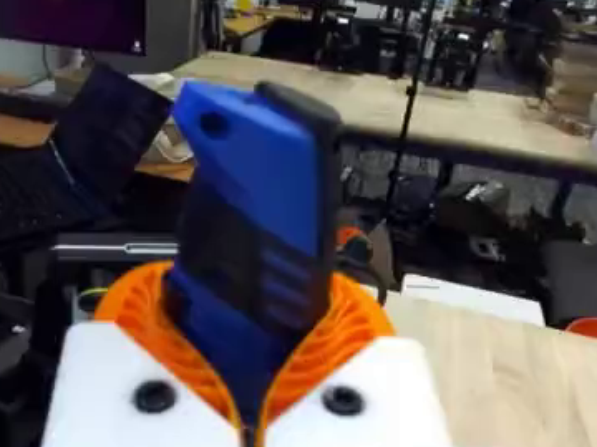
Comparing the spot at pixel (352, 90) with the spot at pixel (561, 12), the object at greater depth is the spot at pixel (561, 12).
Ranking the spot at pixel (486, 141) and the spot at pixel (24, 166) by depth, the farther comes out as the spot at pixel (486, 141).
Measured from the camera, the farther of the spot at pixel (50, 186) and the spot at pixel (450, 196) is the spot at pixel (450, 196).
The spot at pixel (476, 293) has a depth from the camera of 1.22 m.
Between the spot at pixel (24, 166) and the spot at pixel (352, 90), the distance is 1.69 m.
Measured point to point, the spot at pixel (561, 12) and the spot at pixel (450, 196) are 3.57 m apart.
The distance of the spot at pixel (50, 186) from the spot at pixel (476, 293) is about 0.82 m.
